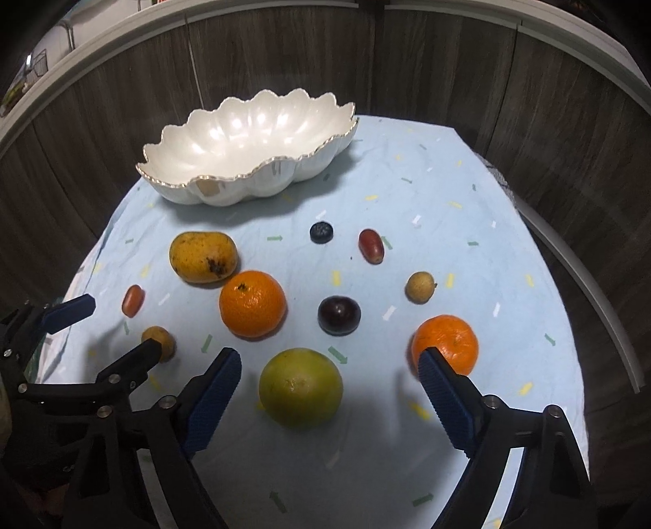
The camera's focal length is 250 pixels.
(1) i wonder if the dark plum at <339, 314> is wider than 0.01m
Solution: yes
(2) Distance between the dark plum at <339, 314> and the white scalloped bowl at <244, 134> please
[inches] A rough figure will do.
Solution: 14in
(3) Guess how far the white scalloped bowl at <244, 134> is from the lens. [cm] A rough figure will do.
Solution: 34cm
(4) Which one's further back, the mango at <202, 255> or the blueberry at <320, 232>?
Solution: the blueberry
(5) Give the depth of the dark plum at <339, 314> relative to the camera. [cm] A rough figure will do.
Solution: 16cm
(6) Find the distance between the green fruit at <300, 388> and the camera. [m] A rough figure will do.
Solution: 0.12m
